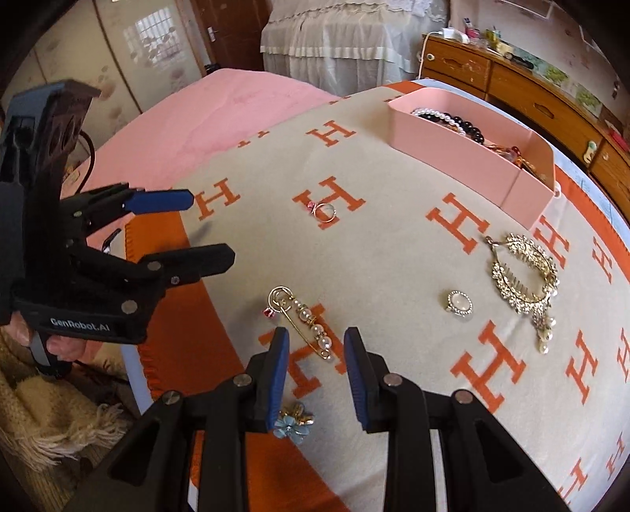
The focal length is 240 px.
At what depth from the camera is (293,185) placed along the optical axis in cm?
20.6

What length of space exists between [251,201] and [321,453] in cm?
20.0

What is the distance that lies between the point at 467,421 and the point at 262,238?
17.2 cm

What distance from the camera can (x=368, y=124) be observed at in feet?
0.813

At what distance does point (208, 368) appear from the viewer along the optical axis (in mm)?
137

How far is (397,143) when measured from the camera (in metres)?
0.209

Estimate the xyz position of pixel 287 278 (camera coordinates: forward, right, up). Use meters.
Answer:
(0.161, -0.019, -0.005)

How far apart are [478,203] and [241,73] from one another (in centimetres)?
139.7

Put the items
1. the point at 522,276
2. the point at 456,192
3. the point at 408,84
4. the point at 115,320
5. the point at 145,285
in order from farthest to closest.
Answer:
the point at 408,84 → the point at 456,192 → the point at 522,276 → the point at 145,285 → the point at 115,320

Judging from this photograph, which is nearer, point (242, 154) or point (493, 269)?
point (493, 269)

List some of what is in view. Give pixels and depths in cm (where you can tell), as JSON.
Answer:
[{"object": "round white-stone ring", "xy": [460, 303]}, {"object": "pink box", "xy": [465, 152], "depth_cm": 15.8}, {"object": "pink-stone ring", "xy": [325, 212]}, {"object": "pearl safety-pin brooch", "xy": [305, 319], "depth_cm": 14.5}, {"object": "gold rhinestone hair comb", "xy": [526, 272]}]

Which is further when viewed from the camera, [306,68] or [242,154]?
[306,68]

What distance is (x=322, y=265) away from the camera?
0.532ft

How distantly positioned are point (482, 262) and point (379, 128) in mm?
194

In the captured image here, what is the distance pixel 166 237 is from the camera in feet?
0.664

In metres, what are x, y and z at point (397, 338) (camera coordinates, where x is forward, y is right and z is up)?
(0.132, 0.048, -0.039)

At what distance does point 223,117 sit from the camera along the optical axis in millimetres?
624

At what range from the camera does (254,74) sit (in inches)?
33.83
